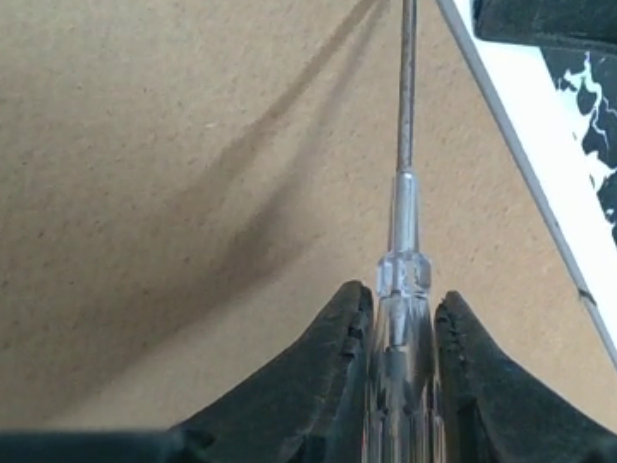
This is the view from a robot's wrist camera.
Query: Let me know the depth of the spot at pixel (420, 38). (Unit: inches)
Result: The depth is 6.6 in.
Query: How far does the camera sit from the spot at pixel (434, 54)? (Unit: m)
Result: 0.172 m.
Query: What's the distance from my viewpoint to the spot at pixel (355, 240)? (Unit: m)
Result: I'd estimate 0.174 m.
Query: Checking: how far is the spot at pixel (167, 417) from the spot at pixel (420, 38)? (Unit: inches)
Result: Estimated: 3.9 in.
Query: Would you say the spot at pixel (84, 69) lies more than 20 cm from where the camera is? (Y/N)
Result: N
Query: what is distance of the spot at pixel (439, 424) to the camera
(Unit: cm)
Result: Its depth is about 11.8 cm.
